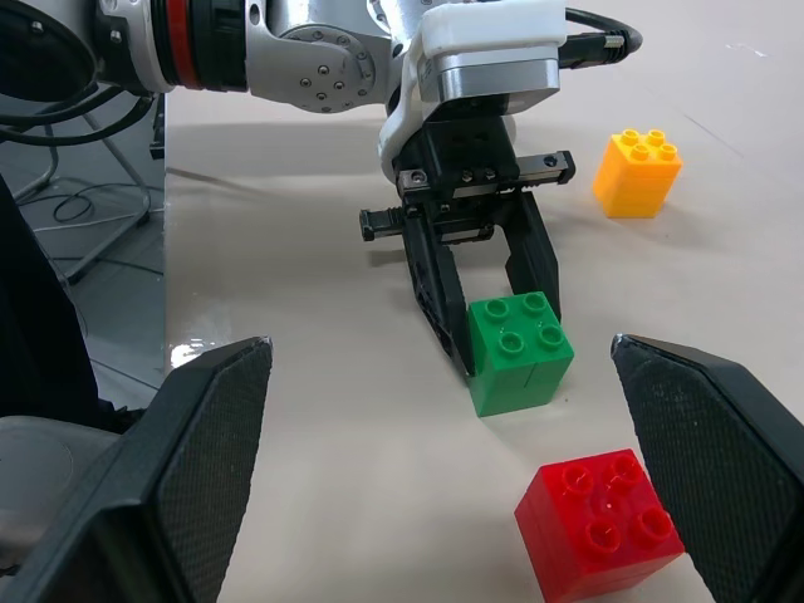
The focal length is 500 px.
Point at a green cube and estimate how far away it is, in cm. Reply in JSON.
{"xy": [523, 351], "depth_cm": 17.7}
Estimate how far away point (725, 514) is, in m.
0.07
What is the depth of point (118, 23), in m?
0.22
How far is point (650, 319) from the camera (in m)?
0.24
